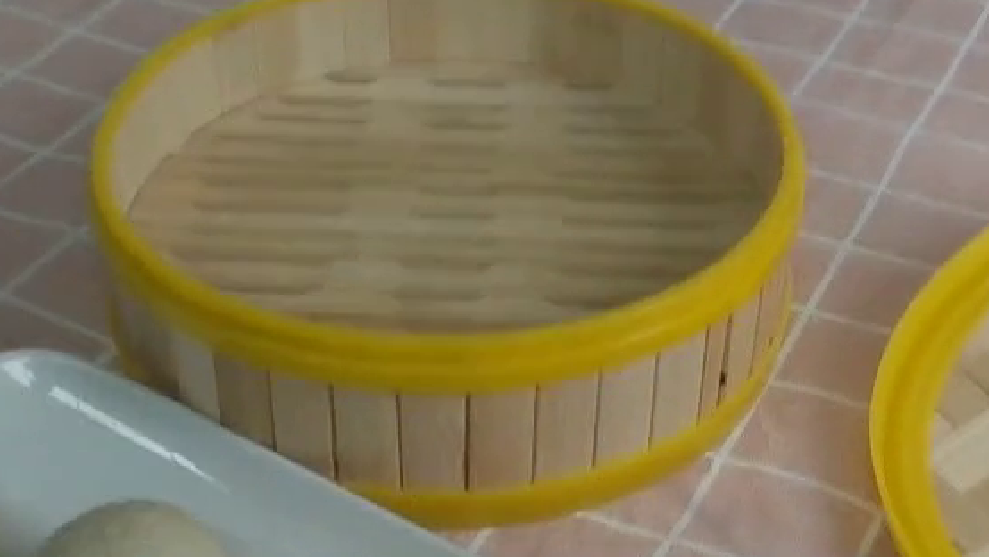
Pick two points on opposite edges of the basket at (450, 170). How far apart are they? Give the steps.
Real size ≈ 19.5 cm
Edge pixels: (102, 249), (788, 249)
Apparent size = 788 - 102 = 686 px
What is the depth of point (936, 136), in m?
0.604
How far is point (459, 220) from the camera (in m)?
0.528
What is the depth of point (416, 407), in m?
0.429
